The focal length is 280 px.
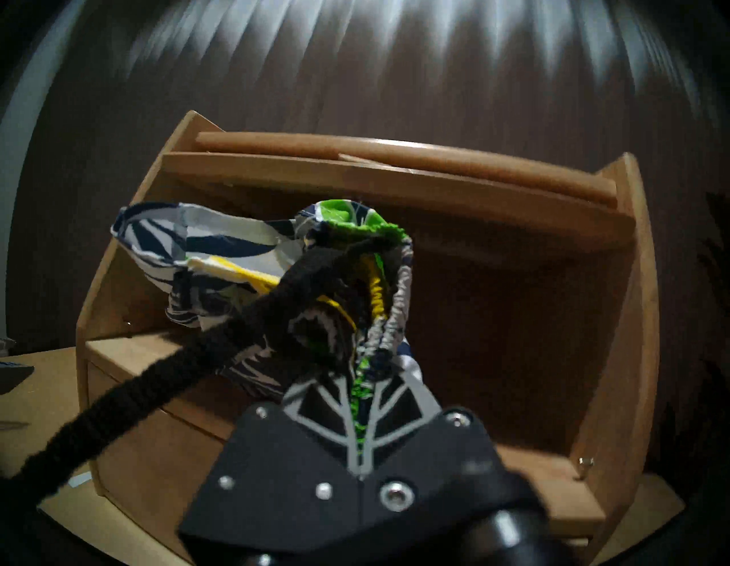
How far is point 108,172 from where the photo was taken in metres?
1.41

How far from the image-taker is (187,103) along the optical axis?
124.8cm

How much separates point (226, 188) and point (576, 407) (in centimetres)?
35.6

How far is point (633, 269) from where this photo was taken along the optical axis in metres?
0.15

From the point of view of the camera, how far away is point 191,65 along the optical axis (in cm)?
125.2

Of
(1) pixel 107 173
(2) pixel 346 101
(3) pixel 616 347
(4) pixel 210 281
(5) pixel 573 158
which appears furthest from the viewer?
(1) pixel 107 173

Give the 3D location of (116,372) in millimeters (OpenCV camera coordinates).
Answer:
(-180, 68, 175)

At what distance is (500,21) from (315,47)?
2.661 ft

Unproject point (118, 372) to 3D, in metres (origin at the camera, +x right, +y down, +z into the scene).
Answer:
(-0.178, 0.067, 0.175)

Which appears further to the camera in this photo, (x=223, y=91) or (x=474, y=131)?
(x=223, y=91)

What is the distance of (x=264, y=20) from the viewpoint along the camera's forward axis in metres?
1.16

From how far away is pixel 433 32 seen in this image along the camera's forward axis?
3.303 ft

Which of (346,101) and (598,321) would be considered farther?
(346,101)

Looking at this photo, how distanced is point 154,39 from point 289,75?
1.27m

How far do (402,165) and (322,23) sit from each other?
4.535 ft

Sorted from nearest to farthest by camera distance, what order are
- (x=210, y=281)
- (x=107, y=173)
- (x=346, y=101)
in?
(x=210, y=281)
(x=346, y=101)
(x=107, y=173)

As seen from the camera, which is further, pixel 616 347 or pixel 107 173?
pixel 107 173

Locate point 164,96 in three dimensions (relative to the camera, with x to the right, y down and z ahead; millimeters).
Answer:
(-1084, -1017, 1298)

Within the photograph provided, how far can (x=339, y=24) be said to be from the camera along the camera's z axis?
106.2 centimetres

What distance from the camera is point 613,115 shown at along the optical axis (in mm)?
824

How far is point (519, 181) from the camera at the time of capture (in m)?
0.19

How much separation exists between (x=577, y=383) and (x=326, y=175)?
0.23m

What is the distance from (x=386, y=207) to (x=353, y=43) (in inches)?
50.56
